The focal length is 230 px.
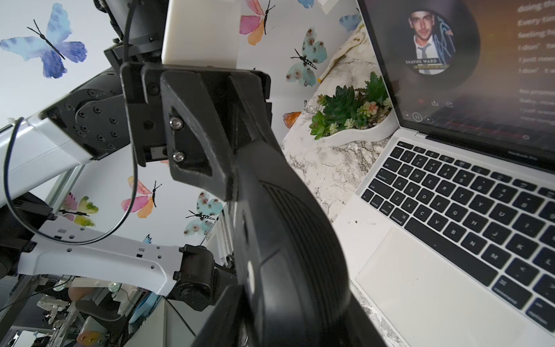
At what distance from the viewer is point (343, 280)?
6.3 cm

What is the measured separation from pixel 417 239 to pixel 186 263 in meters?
0.357

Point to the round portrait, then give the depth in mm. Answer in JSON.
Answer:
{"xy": [426, 29], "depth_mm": 216}

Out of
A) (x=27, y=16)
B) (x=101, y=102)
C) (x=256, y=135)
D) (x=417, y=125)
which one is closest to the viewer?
(x=256, y=135)

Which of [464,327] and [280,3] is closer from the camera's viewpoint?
[464,327]

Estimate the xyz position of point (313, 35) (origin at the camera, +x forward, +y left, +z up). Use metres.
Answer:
(0.637, -0.102, 0.365)

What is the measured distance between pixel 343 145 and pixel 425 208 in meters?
0.198

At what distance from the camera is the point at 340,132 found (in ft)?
1.325

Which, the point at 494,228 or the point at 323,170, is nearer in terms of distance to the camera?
the point at 494,228

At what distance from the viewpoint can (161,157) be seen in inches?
6.17

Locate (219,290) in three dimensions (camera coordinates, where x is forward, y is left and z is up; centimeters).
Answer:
(42.9, 10.9, -20.4)

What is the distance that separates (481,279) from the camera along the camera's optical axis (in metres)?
0.210

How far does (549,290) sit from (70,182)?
2.588ft

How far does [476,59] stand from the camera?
0.197 meters

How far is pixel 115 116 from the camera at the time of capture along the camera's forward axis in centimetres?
19.6

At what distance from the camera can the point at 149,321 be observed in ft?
2.299

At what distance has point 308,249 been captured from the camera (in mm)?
62
